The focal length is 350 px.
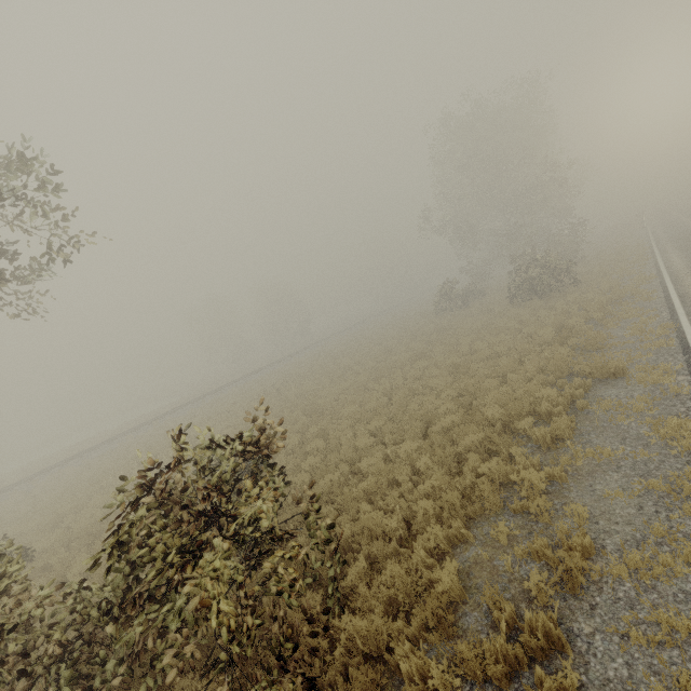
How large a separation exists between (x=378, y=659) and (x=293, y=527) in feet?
11.8

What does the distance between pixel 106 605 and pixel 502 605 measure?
549 cm

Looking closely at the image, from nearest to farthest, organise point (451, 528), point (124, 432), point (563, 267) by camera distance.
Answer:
1. point (451, 528)
2. point (563, 267)
3. point (124, 432)

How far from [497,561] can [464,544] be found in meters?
0.71

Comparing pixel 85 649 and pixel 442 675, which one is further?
pixel 85 649

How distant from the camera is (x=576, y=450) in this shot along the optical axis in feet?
23.0

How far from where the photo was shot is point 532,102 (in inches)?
1171

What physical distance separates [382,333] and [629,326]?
22810 millimetres

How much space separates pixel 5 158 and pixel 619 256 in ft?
109

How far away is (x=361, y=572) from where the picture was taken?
592cm

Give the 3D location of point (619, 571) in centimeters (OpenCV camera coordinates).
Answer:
(355, 293, 448)

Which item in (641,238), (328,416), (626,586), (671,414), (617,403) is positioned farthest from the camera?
(641,238)

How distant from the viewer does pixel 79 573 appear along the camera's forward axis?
983cm

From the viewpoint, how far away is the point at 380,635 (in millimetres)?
4684

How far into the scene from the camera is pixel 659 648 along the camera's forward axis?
3.67 meters

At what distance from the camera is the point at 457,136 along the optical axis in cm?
2920

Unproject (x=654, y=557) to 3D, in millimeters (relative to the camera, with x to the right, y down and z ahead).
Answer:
(4018, 2756, 4488)

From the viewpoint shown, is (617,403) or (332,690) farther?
(617,403)

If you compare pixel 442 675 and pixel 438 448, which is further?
pixel 438 448

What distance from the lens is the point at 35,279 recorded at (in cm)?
946

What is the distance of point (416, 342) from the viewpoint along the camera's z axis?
983 inches

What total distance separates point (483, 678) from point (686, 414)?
6.57m
